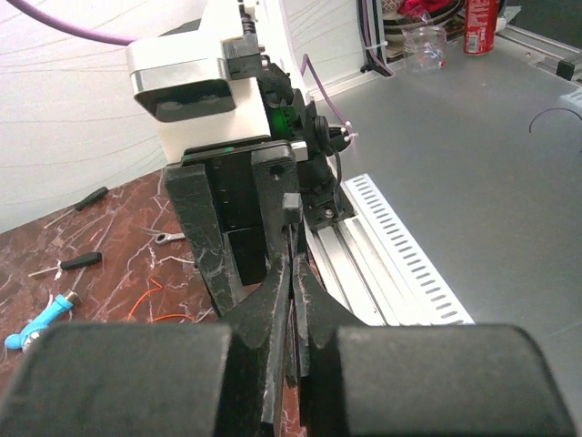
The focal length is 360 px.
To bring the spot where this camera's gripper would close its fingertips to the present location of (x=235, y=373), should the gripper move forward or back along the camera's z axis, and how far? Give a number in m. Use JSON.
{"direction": "back", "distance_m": 0.112}

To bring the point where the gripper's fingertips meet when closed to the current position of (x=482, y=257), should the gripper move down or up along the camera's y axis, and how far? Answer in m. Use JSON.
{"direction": "down", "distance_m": 0.025}

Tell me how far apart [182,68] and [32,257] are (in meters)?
0.70

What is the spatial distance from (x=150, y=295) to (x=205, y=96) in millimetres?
422

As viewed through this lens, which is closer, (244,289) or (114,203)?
(244,289)

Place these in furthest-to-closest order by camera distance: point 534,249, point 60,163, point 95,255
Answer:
point 60,163 > point 95,255 > point 534,249

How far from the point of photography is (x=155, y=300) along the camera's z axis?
1.650 ft

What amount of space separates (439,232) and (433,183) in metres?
0.09

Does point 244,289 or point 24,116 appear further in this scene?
point 24,116

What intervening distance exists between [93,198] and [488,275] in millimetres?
719

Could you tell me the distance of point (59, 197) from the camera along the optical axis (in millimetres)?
799

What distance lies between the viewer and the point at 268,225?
0.19 meters

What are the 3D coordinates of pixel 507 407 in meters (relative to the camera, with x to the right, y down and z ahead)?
(0.018, 0.016, 0.030)

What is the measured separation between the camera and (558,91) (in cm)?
55.8

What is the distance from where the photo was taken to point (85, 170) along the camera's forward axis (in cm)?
77.7

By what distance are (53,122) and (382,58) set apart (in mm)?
686

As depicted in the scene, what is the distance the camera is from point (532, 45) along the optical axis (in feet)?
2.17

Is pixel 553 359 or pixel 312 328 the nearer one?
pixel 312 328

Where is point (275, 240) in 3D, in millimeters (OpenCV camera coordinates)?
(-9, 11, 190)

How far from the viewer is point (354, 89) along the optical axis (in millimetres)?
734

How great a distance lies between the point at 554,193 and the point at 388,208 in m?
0.20

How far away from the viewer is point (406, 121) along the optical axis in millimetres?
613

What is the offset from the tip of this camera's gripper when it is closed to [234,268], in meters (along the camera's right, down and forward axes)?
(-0.028, 0.011, 0.061)

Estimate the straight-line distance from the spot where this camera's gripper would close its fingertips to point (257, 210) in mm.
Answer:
57

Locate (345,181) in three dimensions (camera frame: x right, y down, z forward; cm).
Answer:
(8.2, -5.9, 55.4)

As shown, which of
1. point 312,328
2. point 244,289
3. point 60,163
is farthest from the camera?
point 60,163

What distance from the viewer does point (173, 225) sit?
1.996 ft
